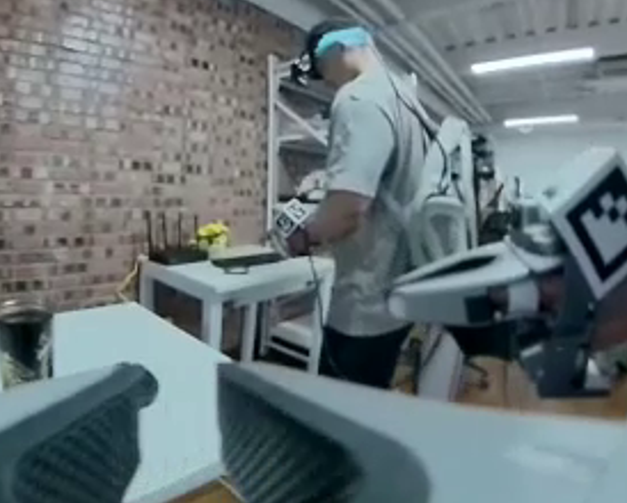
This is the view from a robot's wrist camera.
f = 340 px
Query: What depth does the camera see the cup at [21, 344] at? No need to be exact. Tell me briefly.
Result: The depth is 29 cm.
Query: I need to know which of the point at [397, 337] and the point at [149, 30] is farther from the camera. Tell me briefly.
Result: The farther one is the point at [149, 30].
Query: Is distance camera to the point at [154, 161] smaller than 300 cm?
Result: yes
Query: The point at [110, 202] — depth? No need to be exact. Tell me briefly.
Result: The depth is 128 cm.
Query: The point at [252, 296] — depth? No need to be exact. Tell me briefly.
Result: Roughly 132 cm.
Query: What's the distance from my viewpoint to the point at [223, 302]? No need to be exact. Tell me briefly.
Result: About 119 cm.
Query: depth from camera for the point at [255, 94]
No need to be exact. Tell me briefly.
Result: The point at [255, 94] sits about 192 cm away.
Query: Find the distance between the cup at [21, 344] and the point at [149, 30]. No need to be exact. Tell me briefly.
Result: About 158 cm, straight-line.
